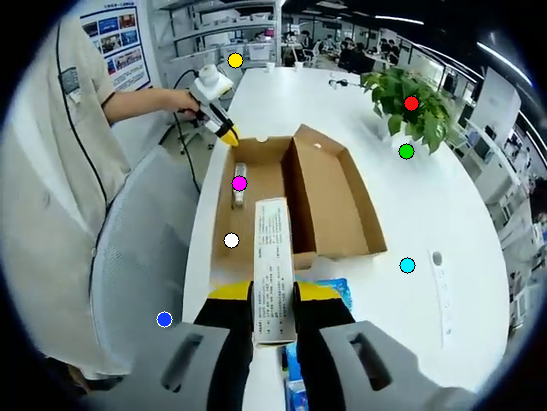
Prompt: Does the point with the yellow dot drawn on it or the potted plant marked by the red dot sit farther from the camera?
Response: Of the point with the yellow dot drawn on it and the potted plant marked by the red dot, the one sitting further away is the point with the yellow dot drawn on it.

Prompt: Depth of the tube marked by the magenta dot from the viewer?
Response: Measured from the camera, the tube marked by the magenta dot is 16.0 inches away.

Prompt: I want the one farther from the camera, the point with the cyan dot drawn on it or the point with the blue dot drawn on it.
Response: When the point with the cyan dot drawn on it and the point with the blue dot drawn on it are compared by camera distance, the farther is the point with the cyan dot drawn on it.

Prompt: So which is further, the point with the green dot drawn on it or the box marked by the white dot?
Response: Between the point with the green dot drawn on it and the box marked by the white dot, the greater distance from the camera belongs to the point with the green dot drawn on it.

